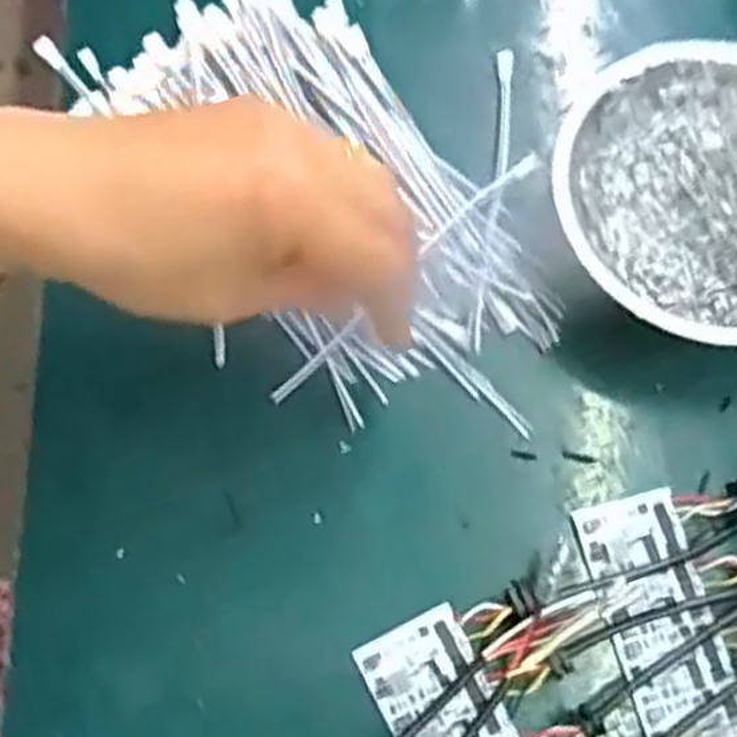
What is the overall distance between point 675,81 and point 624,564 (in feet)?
0.650

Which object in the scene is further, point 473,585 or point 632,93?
point 632,93

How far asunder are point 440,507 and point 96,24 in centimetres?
30.0

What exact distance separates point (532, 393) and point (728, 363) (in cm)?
8.2

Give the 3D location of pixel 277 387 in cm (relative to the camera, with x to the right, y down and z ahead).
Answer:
(-3.6, 0.8, 38.6)

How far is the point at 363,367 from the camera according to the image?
1.271ft

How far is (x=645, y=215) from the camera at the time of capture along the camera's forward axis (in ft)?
1.341

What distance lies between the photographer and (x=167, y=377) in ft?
1.271

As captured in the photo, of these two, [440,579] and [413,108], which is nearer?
[440,579]

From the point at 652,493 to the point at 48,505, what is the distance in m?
0.233

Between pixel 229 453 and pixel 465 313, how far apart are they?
0.359 feet

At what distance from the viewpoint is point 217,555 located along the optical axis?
1.200ft

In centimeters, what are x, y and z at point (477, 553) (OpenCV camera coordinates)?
(4.2, 7.2, 36.4)

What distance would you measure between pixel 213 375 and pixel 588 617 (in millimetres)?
173

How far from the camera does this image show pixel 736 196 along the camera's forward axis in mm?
412

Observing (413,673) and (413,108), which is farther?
(413,108)

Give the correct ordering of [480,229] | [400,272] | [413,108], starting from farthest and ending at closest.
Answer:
1. [413,108]
2. [480,229]
3. [400,272]

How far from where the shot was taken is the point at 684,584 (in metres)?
0.358

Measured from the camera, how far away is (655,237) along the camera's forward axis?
0.406 meters

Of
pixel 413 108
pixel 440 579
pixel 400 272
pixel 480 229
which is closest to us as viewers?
pixel 400 272

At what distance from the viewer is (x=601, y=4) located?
46.2 centimetres

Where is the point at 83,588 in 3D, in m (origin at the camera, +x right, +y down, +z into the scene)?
(-0.107, 0.084, 0.361)

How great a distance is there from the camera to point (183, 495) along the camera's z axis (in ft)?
1.229
